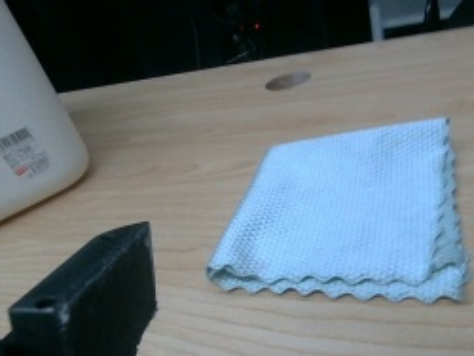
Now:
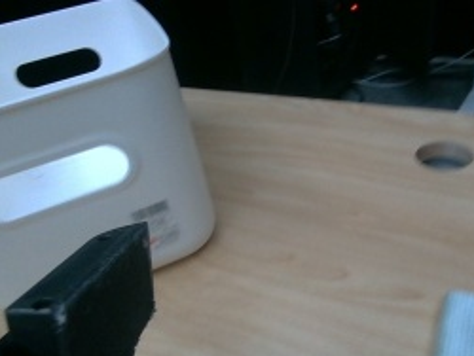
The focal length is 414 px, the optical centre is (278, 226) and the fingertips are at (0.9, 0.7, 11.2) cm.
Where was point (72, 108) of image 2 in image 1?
out of view
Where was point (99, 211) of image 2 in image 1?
out of view
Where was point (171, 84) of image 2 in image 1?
[9, 20]
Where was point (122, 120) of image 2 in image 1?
out of view
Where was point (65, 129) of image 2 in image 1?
out of view
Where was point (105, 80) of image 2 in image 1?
out of view
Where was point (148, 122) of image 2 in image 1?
out of view
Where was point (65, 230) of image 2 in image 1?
out of view
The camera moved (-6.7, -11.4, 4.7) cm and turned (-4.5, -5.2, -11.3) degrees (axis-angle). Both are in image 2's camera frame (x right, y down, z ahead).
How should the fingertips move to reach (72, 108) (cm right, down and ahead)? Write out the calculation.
Match in image 1: out of view, so can't triangulate
Depth ≈ 21.3 cm
Right of the camera = (x − centre x) × depth / focal length = (72 − 278) × 21.3 / 414 = -10.6 cm
Down from the camera = (y − centre y) × depth / focal length = (108 − 226) × 21.3 / 414 = -6.1 cm
From the fingertips = (right, down, depth) − fingertips = (-10.6, -6.1, 21.3) − (0.9, 0.7, 11.2) = (-11.5, -6.8, 10.1) cm
Would the fingertips close on that exact spot? no
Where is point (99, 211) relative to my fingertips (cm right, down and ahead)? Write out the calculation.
Match in image 1: out of view, so can't triangulate
Depth ≈ 25.3 cm
Right of the camera = (x − centre x) × depth / focal length = (99 − 278) × 25.3 / 414 = -10.9 cm
Down from the camera = (y − centre y) × depth / focal length = (211 − 226) × 25.3 / 414 = -0.9 cm
From the fingertips = (right, down, depth) − fingertips = (-10.9, -0.9, 25.3) − (0.9, 0.7, 11.2) = (-11.8, -1.6, 14.1) cm
Would the fingertips close on that exact spot? no
